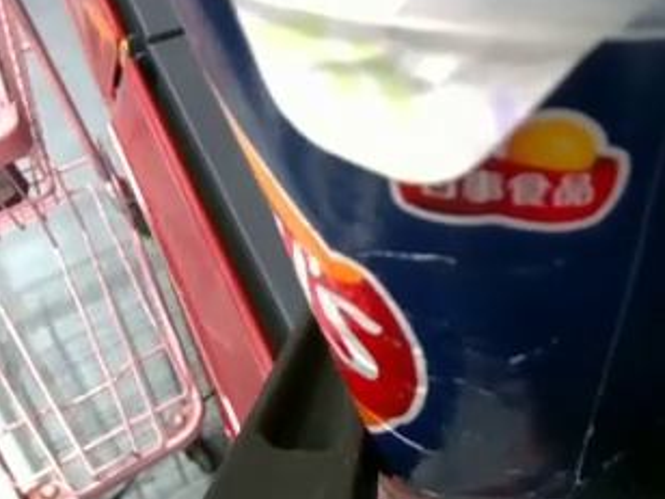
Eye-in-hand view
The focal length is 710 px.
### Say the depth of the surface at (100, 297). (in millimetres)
Close to 1337 mm.

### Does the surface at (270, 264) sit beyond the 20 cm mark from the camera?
Yes.

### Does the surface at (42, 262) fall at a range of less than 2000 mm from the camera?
Yes.

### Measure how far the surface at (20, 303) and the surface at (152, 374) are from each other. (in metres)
Looks like 0.306 m.

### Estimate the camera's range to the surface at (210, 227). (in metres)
0.292 m, roughly.

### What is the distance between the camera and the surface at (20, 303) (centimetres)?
Roughly 135.3 cm from the viewpoint.

